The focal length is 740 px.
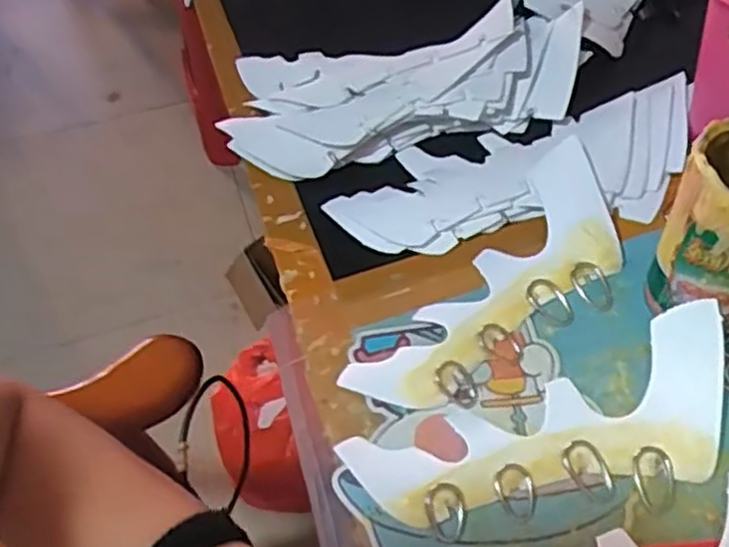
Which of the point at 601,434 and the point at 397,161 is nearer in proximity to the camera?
the point at 601,434

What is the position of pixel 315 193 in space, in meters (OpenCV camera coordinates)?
(-0.035, -0.057, 0.532)

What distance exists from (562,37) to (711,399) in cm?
30.6

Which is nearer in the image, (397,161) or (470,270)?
(470,270)

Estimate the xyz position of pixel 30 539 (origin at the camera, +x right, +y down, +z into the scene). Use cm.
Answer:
(-15.8, 12.5, 35.4)

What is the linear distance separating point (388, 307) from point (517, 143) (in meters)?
0.175

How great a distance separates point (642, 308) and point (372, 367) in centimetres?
17.1

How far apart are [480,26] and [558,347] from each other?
0.281 metres

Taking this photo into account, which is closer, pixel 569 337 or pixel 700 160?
pixel 700 160

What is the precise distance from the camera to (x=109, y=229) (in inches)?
57.97

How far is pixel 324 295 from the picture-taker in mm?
483

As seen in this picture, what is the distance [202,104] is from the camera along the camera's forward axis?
1.551 meters

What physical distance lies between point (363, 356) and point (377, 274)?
0.064 m

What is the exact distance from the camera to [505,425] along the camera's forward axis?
418 mm

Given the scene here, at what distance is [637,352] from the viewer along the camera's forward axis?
1.440 feet

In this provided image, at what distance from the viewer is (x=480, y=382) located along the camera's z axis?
43.6 cm

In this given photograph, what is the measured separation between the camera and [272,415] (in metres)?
1.115

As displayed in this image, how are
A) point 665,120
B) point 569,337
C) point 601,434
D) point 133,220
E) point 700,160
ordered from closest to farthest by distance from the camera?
point 700,160 < point 601,434 < point 569,337 < point 665,120 < point 133,220

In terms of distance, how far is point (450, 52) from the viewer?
576mm

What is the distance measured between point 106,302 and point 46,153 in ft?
1.312

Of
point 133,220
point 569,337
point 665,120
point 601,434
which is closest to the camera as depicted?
point 601,434

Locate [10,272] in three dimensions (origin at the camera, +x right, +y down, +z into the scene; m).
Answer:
(-0.733, -0.002, 1.544)

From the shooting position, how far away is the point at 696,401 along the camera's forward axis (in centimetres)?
40.3
